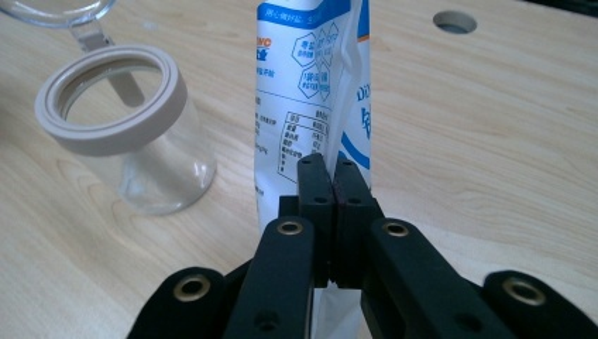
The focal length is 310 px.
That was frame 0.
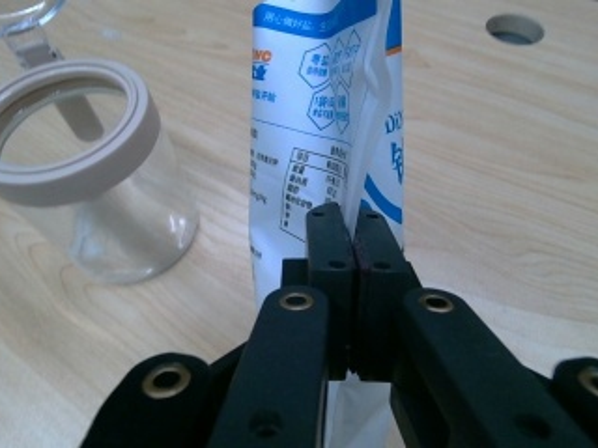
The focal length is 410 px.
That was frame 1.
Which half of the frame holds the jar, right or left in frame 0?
Left.
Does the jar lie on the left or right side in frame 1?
Left.
